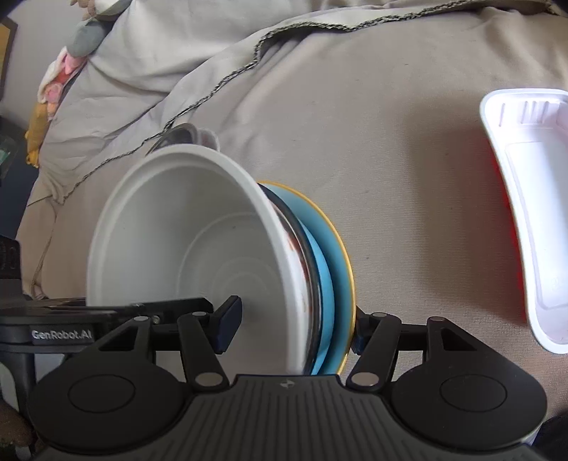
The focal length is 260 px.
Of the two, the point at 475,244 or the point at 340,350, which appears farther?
the point at 475,244

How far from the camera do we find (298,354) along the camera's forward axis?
0.075m

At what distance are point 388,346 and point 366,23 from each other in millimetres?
405

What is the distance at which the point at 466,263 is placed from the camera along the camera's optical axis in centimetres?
14.3

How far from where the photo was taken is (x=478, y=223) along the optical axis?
0.145 metres

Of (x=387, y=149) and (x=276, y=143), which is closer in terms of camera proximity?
(x=387, y=149)

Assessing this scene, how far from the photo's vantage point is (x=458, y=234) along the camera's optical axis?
5.95 inches

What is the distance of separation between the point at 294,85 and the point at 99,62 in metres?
0.568

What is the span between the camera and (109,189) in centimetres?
53.5

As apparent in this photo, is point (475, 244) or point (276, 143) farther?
point (276, 143)

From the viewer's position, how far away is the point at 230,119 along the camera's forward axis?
1.072 feet

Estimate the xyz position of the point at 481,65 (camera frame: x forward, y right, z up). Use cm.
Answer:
(16.9, 19.7, 17.7)

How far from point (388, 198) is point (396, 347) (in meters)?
0.138

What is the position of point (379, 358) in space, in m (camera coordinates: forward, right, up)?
(0.064, 0.025, -0.033)

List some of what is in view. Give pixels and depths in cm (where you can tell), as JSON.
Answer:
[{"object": "white bowl", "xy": [171, 241], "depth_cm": 14.4}, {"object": "dark-rimmed metal dish", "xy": [308, 254]}, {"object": "blue plate", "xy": [333, 254], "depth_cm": 10.3}, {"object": "white foam tray", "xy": [531, 212]}]

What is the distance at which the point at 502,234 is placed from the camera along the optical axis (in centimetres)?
13.3

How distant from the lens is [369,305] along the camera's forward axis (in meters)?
0.171

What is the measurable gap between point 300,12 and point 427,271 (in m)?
0.463
